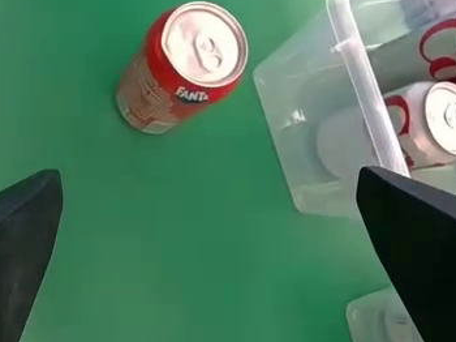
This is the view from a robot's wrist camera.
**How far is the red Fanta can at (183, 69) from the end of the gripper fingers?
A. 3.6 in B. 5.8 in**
B.

